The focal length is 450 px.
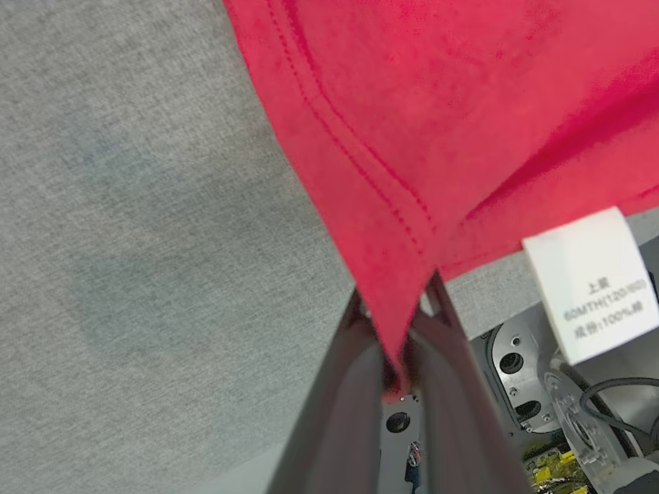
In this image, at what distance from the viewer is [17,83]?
0.434 ft

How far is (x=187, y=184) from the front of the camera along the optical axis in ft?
0.496

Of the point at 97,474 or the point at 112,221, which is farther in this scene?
the point at 97,474

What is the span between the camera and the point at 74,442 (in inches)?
7.44

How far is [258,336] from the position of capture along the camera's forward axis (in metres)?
0.183

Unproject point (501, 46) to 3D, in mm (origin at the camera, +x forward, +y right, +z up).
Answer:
(142, 58, 68)

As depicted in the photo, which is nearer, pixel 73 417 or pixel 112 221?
pixel 112 221

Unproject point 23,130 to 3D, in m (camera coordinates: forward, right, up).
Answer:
(0.137, -0.088, 0.034)

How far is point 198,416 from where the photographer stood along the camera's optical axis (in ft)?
0.644

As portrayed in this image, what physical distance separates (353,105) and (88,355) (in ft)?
0.427

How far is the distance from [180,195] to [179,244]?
0.018m

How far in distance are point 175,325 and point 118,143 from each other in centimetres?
6.8

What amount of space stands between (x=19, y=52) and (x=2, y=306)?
8.2 centimetres

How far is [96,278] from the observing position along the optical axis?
16.0cm

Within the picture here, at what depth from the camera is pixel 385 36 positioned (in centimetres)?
14.0

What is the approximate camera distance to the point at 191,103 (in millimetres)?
141

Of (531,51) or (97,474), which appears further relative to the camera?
(97,474)
